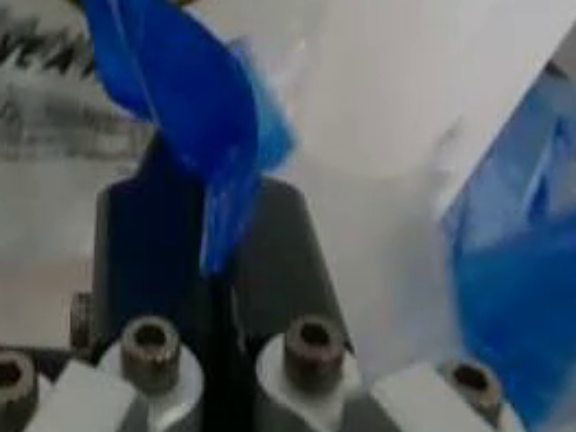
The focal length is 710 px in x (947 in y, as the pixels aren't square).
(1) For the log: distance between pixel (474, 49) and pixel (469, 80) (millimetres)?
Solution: 29 mm or so.
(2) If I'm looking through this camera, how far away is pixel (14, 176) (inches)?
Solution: 15.1 in from the camera.
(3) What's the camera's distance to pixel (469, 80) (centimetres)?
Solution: About 68.9 cm from the camera.
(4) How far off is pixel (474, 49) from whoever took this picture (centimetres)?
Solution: Around 66.6 cm.
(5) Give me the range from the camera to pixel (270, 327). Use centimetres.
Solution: 9.9 cm.
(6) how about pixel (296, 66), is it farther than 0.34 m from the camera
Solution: yes
